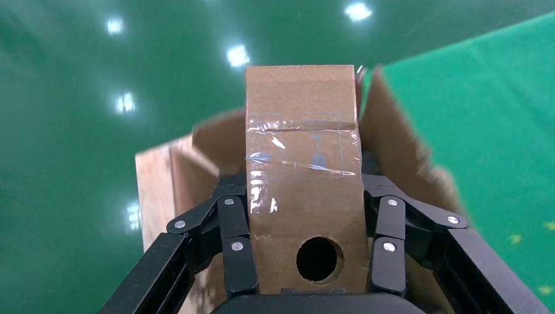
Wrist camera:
Prompt: From where the camera is, is the spot at (209, 148) the more distant one compared to the spot at (22, 286)? (yes/no)
Response: no

Prompt: So which is further, the spot at (533, 253) or the spot at (113, 231)?
Response: the spot at (113, 231)

Prompt: How far does the camera sit from the spot at (392, 84)?
Response: around 56.1 centimetres

Prompt: please estimate depth for the spot at (461, 150)
Response: around 50.1 centimetres

Prompt: Need depth of the spot at (53, 219) from the camera.
Response: around 58.6 centimetres

Prompt: How far does the spot at (209, 148) sit from the spot at (392, 84)?
Response: around 38.5 centimetres

